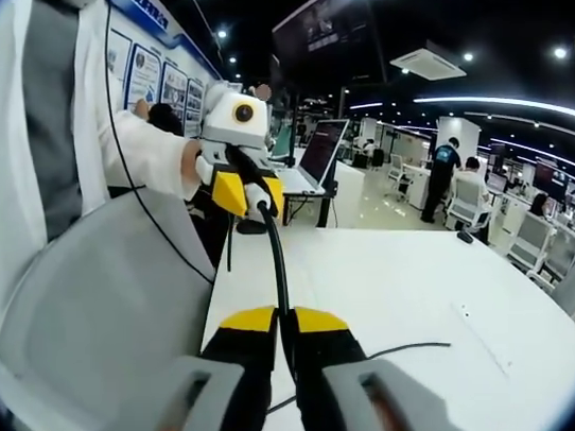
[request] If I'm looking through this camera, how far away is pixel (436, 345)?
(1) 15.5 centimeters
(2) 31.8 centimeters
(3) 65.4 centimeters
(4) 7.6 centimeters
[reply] 2
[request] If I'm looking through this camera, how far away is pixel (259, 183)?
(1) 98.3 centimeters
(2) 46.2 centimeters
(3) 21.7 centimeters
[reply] 3
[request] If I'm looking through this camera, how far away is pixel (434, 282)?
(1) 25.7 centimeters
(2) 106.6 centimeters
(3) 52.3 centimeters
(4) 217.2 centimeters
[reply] 3
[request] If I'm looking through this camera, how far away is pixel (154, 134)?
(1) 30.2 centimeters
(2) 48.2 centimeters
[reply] 1
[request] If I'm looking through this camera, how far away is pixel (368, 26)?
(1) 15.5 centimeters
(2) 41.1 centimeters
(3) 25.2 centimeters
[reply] 2
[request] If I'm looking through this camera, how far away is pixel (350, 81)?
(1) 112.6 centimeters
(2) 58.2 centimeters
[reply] 2
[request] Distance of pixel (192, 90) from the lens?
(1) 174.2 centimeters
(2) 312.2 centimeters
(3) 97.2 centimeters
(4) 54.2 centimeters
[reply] 2
